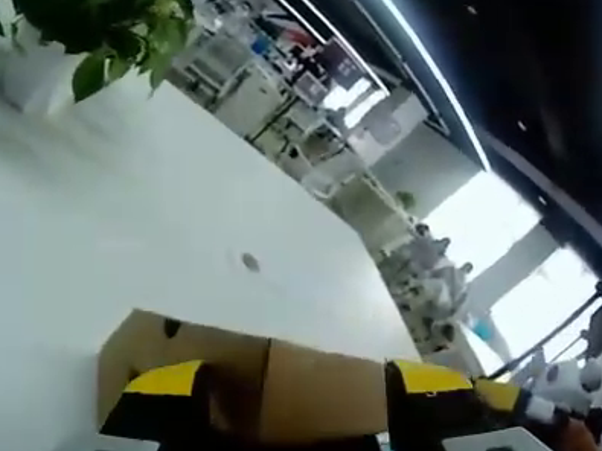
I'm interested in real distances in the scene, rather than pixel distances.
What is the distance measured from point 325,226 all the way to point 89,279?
34.03 inches

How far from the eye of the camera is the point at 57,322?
8.78 inches

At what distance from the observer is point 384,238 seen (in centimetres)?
461.8

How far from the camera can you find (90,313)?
262 mm

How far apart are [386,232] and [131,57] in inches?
175.16

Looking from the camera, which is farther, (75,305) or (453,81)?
(453,81)

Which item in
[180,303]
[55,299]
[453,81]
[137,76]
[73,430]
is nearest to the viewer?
[73,430]

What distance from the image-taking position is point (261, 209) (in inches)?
30.17

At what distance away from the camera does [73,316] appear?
9.56 inches

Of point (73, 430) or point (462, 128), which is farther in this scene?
point (462, 128)

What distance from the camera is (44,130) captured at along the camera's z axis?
1.121 ft

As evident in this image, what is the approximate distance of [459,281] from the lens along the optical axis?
12.632ft

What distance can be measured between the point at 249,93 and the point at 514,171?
14.443ft

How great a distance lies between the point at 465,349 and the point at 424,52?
3.748m

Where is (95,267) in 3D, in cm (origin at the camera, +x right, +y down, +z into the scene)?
(-22.7, 4.7, 30.1)

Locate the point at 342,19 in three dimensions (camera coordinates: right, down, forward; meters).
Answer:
(0.808, -4.045, 5.350)

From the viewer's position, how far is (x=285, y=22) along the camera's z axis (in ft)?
17.897

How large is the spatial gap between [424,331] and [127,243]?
3.882m

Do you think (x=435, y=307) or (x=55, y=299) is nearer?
(x=55, y=299)

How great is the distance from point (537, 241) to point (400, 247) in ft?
7.801

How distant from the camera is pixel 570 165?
2795 mm

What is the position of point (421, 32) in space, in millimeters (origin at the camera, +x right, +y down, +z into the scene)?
(1592, -2544, 3490)

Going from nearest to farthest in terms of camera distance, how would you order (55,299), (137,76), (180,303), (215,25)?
1. (55,299)
2. (180,303)
3. (137,76)
4. (215,25)
